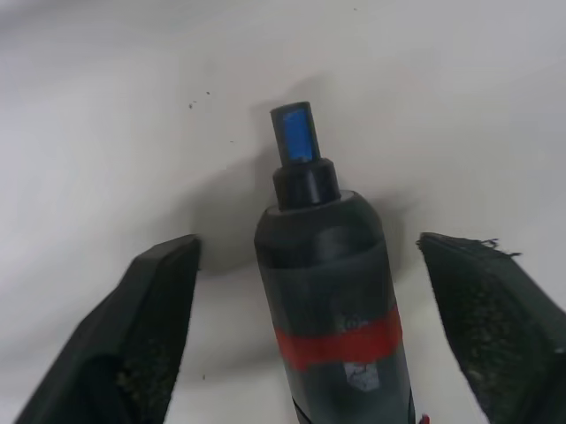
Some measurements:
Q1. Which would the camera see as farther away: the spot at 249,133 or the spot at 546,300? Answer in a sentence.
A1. Of the spot at 249,133 and the spot at 546,300, the camera is farther from the spot at 249,133.

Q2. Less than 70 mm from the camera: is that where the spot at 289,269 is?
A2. no

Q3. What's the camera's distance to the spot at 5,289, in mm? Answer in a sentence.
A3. The camera sees the spot at 5,289 at a depth of 104 mm.

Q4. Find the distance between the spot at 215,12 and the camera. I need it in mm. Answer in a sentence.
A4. The spot at 215,12 lies at roughly 99 mm from the camera.

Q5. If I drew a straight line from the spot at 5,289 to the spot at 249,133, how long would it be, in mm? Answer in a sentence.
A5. The estimated distance from the spot at 249,133 to the spot at 5,289 is 88 mm.

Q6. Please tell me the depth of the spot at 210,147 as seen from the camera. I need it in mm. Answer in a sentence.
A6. Along the camera's viewing axis, the spot at 210,147 is 104 mm out.

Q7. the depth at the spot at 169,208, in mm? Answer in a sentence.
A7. The camera is separated from the spot at 169,208 by 105 mm.

